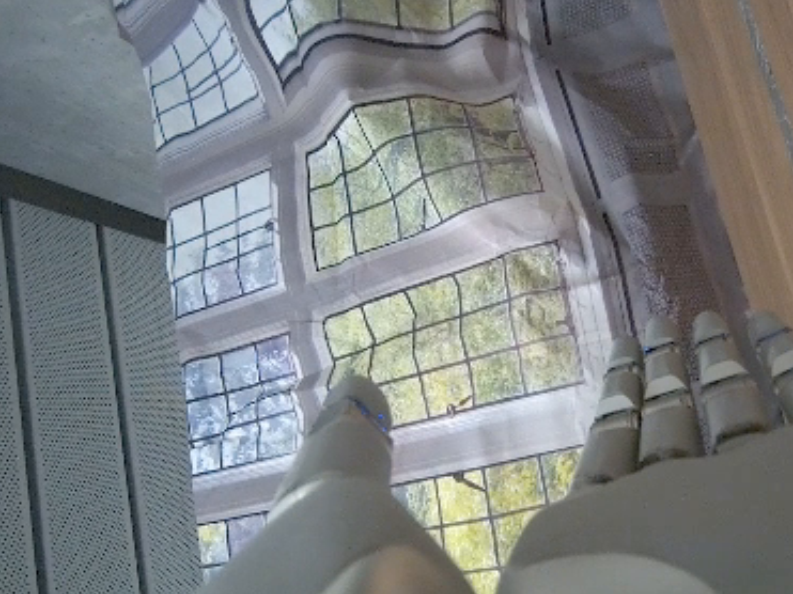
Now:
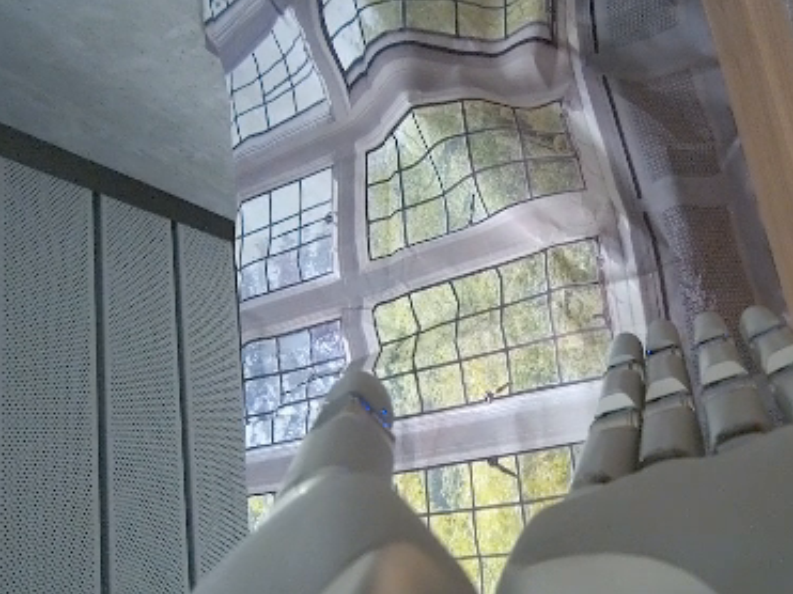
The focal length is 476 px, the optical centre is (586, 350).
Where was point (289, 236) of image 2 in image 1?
[227, 245]
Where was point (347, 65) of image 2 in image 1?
[279, 58]
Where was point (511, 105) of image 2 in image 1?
[461, 102]
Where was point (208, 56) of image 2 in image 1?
[122, 45]
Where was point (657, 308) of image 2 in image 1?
[620, 313]
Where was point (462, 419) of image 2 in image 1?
[425, 434]
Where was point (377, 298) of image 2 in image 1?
[326, 310]
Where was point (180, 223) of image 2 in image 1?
[106, 227]
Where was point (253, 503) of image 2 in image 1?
[203, 532]
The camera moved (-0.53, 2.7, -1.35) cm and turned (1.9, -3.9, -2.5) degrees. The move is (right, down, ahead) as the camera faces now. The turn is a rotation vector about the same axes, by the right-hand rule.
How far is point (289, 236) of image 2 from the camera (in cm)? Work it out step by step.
In image 1: (227, 245)
Lens distortion: small, but non-square pixels can throw off triangulation
Depth ≈ 76.4 cm
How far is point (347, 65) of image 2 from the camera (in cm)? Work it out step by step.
In image 1: (279, 58)
Lens distortion: small, but non-square pixels can throw off triangulation
Depth ≈ 73.2 cm
